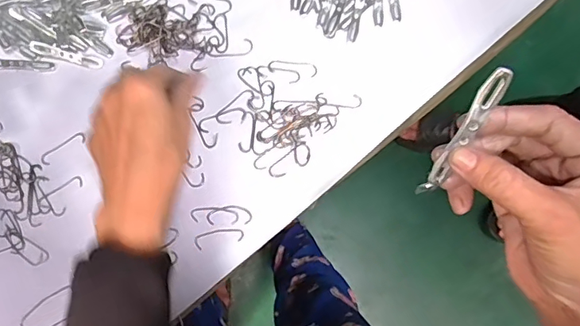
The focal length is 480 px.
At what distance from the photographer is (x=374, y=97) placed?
18.22 inches

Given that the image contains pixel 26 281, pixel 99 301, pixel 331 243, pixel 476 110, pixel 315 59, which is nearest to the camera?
pixel 476 110

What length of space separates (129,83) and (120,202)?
0.080m

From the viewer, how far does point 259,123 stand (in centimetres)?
44.3

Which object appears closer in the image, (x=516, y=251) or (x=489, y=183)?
(x=489, y=183)

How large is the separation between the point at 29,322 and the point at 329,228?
892mm

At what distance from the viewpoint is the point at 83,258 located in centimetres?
28.0

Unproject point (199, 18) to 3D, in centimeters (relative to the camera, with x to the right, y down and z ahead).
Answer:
(-9.0, -14.4, 46.2)

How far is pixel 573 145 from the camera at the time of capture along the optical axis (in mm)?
256

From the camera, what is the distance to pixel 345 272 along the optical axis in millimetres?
1211

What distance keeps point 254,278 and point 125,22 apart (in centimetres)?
82.8

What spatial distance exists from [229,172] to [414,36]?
0.237 metres

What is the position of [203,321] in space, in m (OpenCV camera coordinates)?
(-0.109, 0.199, 0.591)

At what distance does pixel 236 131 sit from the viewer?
17.20 inches

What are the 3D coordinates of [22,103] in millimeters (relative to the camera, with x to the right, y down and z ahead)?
(-250, -55, 416)

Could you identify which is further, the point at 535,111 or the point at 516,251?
the point at 516,251

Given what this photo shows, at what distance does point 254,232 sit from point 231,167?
0.062 metres

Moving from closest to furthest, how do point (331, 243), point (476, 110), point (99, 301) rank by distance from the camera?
1. point (476, 110)
2. point (99, 301)
3. point (331, 243)

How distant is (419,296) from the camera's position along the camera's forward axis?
112.8cm

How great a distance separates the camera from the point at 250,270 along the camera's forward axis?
3.811ft

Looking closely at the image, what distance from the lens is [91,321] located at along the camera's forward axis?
0.274 m

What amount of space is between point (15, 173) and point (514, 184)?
1.253 ft

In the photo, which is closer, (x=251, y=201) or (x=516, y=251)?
(x=516, y=251)
